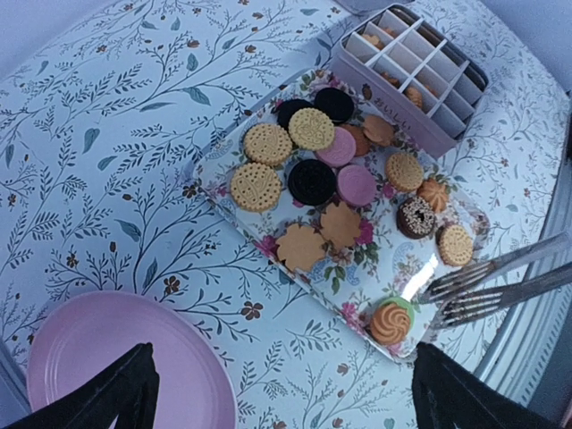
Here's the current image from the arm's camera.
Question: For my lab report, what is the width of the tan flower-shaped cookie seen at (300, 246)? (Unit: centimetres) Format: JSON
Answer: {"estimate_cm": 3.9}

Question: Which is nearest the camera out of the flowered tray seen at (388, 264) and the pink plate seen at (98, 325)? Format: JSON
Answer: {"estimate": "pink plate"}

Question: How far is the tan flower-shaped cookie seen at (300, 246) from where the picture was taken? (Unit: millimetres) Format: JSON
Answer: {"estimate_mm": 270}

